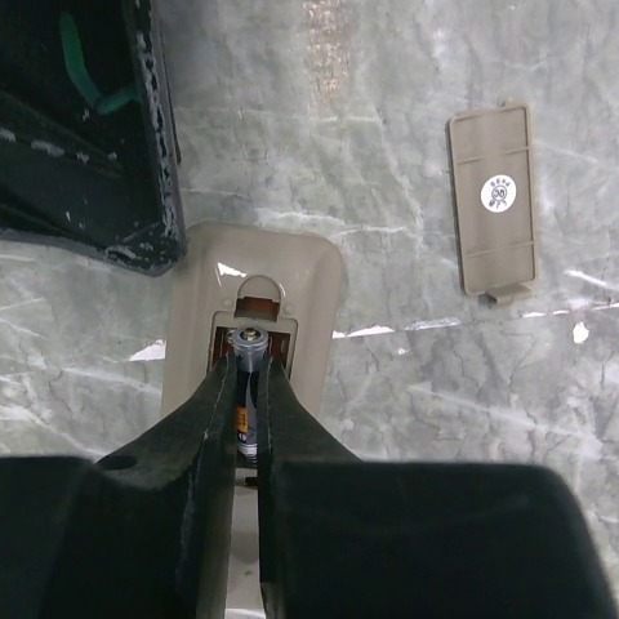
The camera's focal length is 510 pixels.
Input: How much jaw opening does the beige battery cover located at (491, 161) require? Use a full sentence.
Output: Measured across, the beige battery cover located at (491, 161) comes to 2.4 cm.
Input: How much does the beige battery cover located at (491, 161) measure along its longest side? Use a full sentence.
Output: End to end, the beige battery cover located at (491, 161) spans about 5.8 cm.
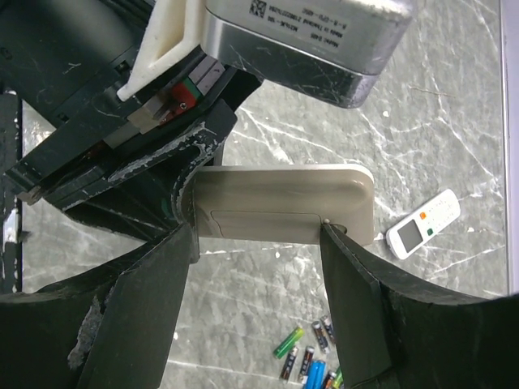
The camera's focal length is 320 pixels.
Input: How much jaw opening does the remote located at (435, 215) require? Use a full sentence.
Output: Measured across, the remote located at (435, 215) comes to 4.7 cm.
